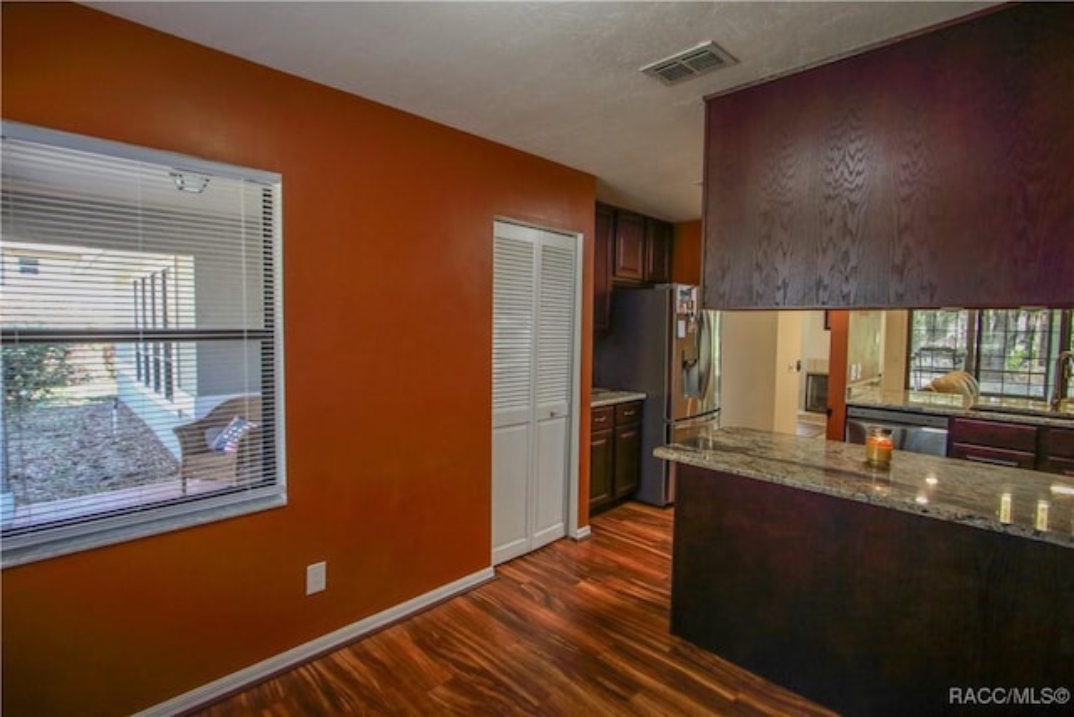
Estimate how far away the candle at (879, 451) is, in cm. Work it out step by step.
Edges: (880, 428), (880, 469)
True span ≈ 16.6 cm
Span in pixels = 469 − 428 = 41 px
Focal length ≈ 530 px
Distance = focal length × true span / span in pixels = 530 × 16.6 / 41 = 214.6 cm
